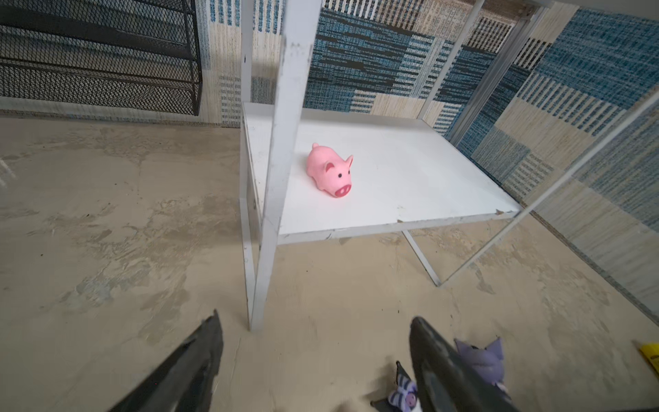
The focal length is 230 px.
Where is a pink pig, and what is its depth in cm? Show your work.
Position in the image: (328, 168)
Endpoints: (306, 163), (350, 178)
Apparent size = sqrt((350 - 306)^2 + (178 - 163)^2) = 46 px
Actual size: about 4.0 cm
Depth = focal length * actual size / apparent size = 230 * 4.0 / 46 = 20.0 cm
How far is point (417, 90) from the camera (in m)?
0.675
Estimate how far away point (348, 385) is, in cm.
24.7
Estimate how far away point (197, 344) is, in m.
0.078
